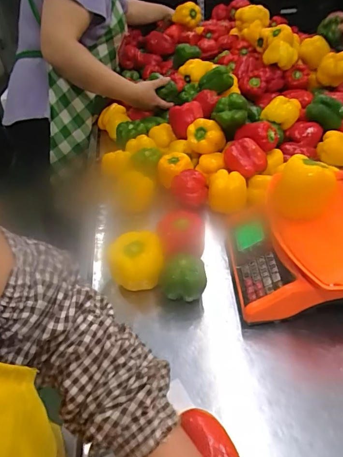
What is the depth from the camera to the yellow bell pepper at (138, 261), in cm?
67.3
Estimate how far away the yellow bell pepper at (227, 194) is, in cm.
82.0
